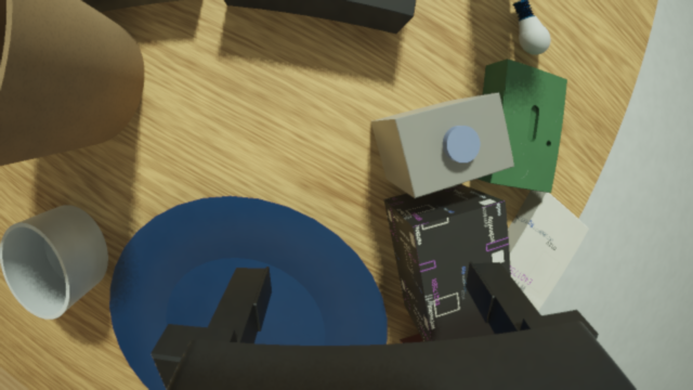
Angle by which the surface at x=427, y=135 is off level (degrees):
0°
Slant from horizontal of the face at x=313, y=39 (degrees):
0°
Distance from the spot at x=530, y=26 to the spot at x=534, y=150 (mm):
107 mm
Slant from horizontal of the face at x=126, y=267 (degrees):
11°
